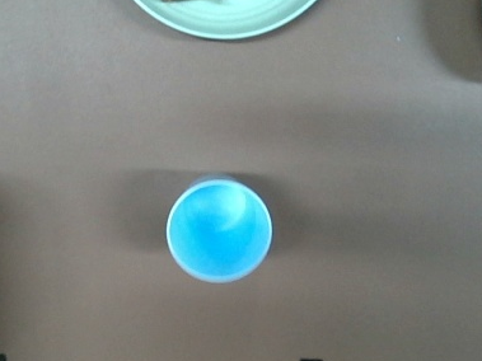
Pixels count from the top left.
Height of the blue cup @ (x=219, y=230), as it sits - 7.7 centimetres
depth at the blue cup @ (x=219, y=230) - 44.1 centimetres
